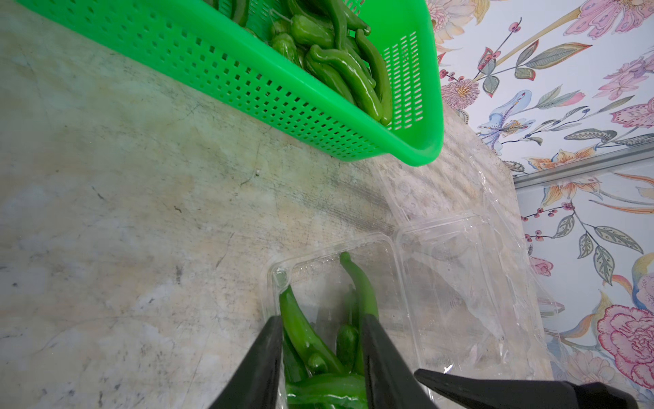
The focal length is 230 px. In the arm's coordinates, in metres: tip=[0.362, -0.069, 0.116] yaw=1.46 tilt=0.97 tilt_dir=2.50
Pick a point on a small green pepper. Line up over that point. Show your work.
Small green pepper: at (328, 388)
Where the gripper would land: (241, 307)
Error right in the image ≈ 0.040 m
Error up in the image ≈ -0.042 m
Image right, in the arm's axes = (cos(yaw), sin(yaw)) = (cos(1.46), sin(1.46)) = (0.111, 0.994)
Image up, in the arm's axes = (-sin(yaw), cos(yaw)) = (-0.994, 0.111)
Move = error right * image right + error up * image up = 0.040 * (0.111, 0.994) + (-0.042) * (-0.994, 0.111) = (0.046, 0.035) m
Target = tip + move = (0.362, -0.069) + (0.046, 0.035) = (0.408, -0.034) m
Length of the move = sqrt(0.046^2 + 0.035^2) = 0.058 m
Lined up already (within 0.02 m)? 0.058 >= 0.02, so no
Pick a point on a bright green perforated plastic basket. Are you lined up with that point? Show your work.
Bright green perforated plastic basket: at (178, 36)
Where the gripper would land: (241, 307)
Error right in the image ≈ -0.072 m
Error up in the image ≈ 0.143 m
Image right, in the arm's axes = (cos(yaw), sin(yaw)) = (cos(1.46), sin(1.46)) = (0.111, 0.994)
Image up, in the arm's axes = (-sin(yaw), cos(yaw)) = (-0.994, 0.111)
Move = error right * image right + error up * image up = -0.072 * (0.111, 0.994) + 0.143 * (-0.994, 0.111) = (-0.150, -0.056) m
Target = tip + move = (0.362, -0.069) + (-0.150, -0.056) = (0.212, -0.125) m
Length of the move = sqrt((-0.150)^2 + (-0.056)^2) = 0.160 m
Lined up (within 0.02 m)? 0.160 >= 0.02, so no
